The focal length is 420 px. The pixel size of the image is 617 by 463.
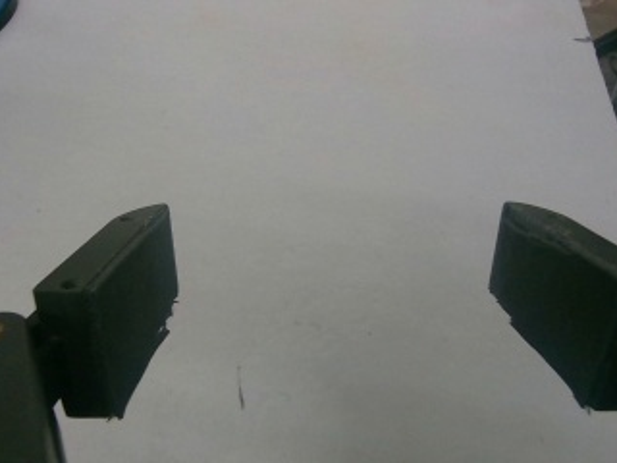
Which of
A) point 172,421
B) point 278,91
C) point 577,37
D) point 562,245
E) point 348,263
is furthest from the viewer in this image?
point 577,37

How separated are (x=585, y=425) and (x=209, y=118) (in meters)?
0.208

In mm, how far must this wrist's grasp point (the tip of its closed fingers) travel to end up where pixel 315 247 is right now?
64

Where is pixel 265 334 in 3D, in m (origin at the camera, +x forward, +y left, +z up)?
(0.155, 0.016, -0.038)

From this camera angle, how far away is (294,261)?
0.565 feet

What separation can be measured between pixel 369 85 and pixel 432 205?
8.8 cm

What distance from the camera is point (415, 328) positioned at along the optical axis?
15.5cm

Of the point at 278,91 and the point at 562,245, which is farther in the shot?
the point at 278,91

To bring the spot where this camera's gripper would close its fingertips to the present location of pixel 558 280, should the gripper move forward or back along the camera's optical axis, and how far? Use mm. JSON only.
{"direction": "back", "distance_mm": 30}

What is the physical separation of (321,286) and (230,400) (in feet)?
0.175

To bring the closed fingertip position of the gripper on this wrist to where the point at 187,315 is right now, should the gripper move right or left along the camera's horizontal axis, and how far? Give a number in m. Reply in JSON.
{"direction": "left", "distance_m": 0.054}

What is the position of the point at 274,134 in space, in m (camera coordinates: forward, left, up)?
(0.215, 0.017, 0.050)

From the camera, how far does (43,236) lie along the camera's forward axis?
182 millimetres

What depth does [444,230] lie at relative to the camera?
18.0 cm

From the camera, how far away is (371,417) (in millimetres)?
138

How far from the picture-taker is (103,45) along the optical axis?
267mm

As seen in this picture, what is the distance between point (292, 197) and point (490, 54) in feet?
0.523

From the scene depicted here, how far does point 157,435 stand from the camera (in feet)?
0.445

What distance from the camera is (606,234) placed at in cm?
17.7

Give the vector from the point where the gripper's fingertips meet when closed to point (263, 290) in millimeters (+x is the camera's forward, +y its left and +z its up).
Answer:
(52, 25, -15)

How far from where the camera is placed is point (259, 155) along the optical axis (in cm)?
20.7

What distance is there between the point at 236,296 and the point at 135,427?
0.183 feet

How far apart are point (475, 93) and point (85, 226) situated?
210 millimetres

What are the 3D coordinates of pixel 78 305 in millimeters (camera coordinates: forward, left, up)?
(67, 37, -12)

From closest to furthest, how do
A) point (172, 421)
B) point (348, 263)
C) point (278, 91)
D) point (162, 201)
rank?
point (172, 421) < point (348, 263) < point (162, 201) < point (278, 91)

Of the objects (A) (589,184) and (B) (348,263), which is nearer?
(B) (348,263)

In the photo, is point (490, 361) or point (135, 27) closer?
point (490, 361)
